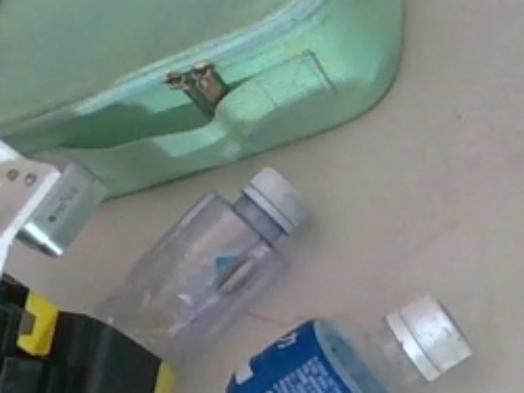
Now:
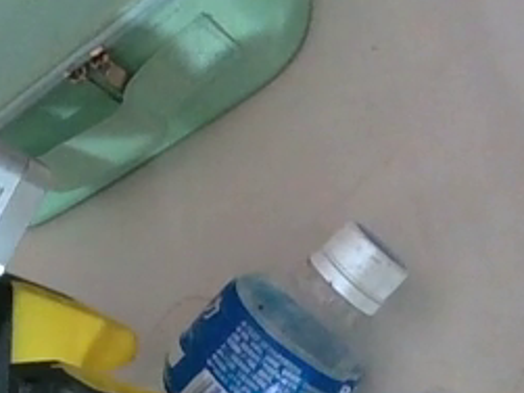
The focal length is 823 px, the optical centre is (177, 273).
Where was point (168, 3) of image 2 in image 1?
[280, 35]
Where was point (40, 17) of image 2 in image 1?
[139, 13]
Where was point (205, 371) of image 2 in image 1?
out of view
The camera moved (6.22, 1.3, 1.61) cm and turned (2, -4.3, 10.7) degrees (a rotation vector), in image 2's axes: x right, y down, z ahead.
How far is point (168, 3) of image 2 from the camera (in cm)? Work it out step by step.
In image 1: (280, 35)
Lens distortion: small
With the camera's turn undone = (280, 35) rotated by (-2, 4.3, -10.7) degrees = (298, 43)
Disparity in x = 298 - 168 = 130 px
Pixels from centre = 298 - 177 = 121 px
Depth = (focal length × move right - pixels from centre × move ahead) / disparity = (823 × 6.22 - 121 × 1.61) / 130 = (5119.06 - 194.81) / 130 = 4924.25 / 130 = 37.9 cm
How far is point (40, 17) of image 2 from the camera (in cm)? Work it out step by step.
In image 1: (139, 13)
Lens distortion: small
With the camera's turn undone = (139, 13) rotated by (-2, 4.3, -10.7) degrees = (156, 50)
Disparity in x = 156 - 40 = 116 px
Pixels from centre = 156 - 177 = -21 px
Depth = (focal length × move right - pixels from centre × move ahead) / disparity = (823 × 6.22 - (-21) × 1.61) / 116 = (5119.06 - (-33.81)) / 116 = 5152.87 / 116 = 44.4 cm
